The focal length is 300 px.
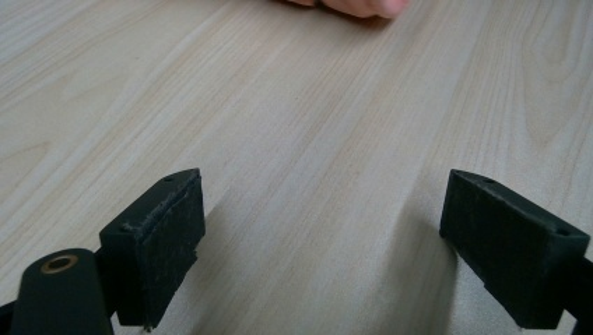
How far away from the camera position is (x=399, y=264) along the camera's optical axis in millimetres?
99

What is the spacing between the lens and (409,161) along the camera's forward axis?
11.6cm

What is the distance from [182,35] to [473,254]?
15.1 cm

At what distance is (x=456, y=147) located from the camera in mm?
119

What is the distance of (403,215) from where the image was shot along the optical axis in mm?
106

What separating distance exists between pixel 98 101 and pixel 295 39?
0.093 metres

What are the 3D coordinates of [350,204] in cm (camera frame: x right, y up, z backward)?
(1.9, -1.3, -10.8)

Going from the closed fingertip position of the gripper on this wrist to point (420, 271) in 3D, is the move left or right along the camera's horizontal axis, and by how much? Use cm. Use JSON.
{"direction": "right", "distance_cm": 3.0}

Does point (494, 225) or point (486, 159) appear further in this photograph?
point (486, 159)

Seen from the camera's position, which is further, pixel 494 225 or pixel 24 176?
pixel 24 176

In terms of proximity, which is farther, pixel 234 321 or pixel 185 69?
pixel 185 69

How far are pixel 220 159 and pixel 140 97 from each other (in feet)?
0.160

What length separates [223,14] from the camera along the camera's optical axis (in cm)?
15.5

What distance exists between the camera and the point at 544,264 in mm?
56

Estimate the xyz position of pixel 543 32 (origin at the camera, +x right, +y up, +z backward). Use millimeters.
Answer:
(124, 68, -151)

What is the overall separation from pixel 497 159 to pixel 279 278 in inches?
3.70

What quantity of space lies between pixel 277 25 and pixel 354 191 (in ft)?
0.313

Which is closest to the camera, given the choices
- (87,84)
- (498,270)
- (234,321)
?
(498,270)

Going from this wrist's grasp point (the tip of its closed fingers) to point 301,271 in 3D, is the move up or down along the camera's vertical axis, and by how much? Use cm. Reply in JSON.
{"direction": "down", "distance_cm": 2.6}

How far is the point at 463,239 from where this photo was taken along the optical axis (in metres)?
0.081

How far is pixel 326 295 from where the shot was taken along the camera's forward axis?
0.094 meters

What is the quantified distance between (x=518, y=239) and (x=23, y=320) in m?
0.087

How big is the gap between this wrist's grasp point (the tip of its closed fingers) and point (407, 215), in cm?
3.2

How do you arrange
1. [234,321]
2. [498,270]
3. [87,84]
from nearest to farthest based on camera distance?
1. [498,270]
2. [234,321]
3. [87,84]

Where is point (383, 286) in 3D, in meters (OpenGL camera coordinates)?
(0.027, -0.038, -0.095)

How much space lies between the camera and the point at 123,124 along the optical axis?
123 mm

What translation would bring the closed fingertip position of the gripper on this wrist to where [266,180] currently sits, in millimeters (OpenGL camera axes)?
(-21, 3, 1)
